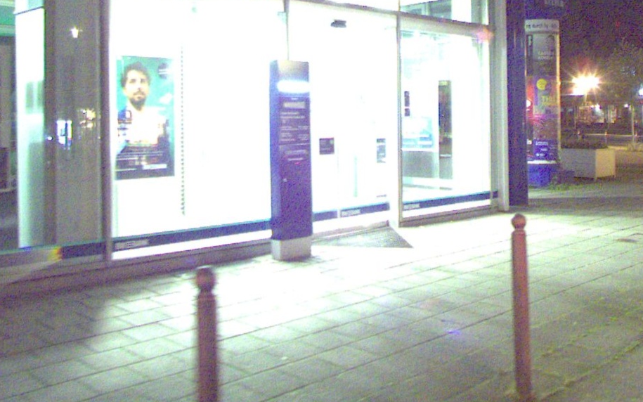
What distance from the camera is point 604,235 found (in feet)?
28.3

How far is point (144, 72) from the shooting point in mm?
6684

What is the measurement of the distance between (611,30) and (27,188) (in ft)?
208

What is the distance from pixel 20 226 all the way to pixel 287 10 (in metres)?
3.54

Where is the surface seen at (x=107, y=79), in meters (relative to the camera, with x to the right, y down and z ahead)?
(-1.86, -1.01, 5.86)

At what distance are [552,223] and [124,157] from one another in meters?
5.70

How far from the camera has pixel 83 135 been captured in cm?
597

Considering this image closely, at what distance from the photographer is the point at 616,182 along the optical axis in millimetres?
15484

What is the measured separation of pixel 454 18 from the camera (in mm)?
9746

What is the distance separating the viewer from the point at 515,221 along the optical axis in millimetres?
9604

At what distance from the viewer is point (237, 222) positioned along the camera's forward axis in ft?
34.0

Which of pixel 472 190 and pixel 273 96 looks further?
pixel 472 190

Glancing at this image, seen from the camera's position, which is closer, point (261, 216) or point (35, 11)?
point (35, 11)

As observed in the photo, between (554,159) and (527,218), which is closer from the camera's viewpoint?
(527,218)

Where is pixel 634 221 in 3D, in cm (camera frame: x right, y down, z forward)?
(410, 23, 970)

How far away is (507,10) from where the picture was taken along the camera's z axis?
10.5 metres

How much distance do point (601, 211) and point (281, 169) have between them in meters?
5.81

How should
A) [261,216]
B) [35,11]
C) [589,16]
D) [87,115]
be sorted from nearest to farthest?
[87,115] → [35,11] → [261,216] → [589,16]

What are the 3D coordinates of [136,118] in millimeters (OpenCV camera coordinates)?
(-1813, -775, 6663)

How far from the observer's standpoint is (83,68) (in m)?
5.91

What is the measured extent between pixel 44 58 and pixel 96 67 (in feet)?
2.12

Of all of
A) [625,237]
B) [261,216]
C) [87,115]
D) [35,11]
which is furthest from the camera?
[625,237]

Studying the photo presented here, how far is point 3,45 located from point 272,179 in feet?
9.22
